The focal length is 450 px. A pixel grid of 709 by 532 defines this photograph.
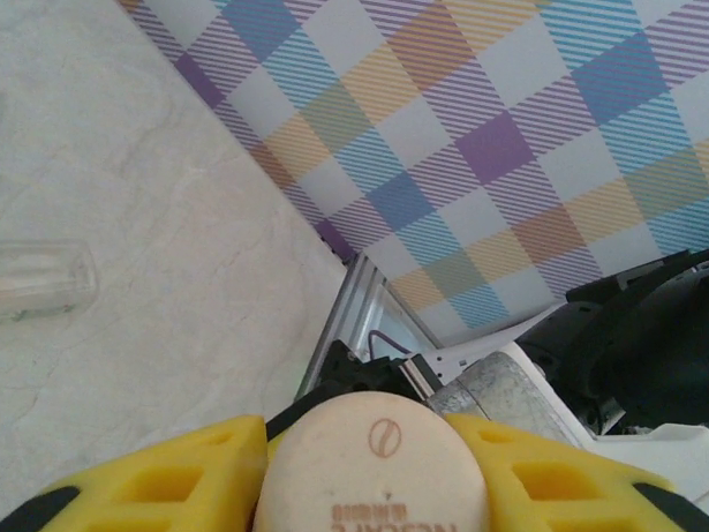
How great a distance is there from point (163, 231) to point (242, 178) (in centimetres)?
17.8

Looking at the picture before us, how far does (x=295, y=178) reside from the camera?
788 millimetres

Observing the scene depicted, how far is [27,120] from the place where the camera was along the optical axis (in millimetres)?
448

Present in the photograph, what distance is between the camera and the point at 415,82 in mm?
647

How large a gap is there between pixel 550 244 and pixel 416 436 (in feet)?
2.467

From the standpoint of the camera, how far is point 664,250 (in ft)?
2.319

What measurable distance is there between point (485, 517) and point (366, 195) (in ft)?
2.394

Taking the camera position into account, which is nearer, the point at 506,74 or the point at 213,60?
the point at 506,74

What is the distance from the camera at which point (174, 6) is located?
661mm

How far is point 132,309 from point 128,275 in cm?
3.8

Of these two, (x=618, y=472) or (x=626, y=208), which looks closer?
(x=618, y=472)

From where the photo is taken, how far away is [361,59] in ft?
2.118

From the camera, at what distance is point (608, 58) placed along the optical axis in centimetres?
57.3

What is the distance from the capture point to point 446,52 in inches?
24.15

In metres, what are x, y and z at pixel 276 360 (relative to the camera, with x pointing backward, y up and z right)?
(-0.583, -0.122, -0.101)

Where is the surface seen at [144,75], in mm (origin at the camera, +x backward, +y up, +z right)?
(-593, 252, -278)

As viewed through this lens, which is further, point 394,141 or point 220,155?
point 394,141

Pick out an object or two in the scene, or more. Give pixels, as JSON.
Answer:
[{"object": "clear bottle", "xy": [34, 282]}]
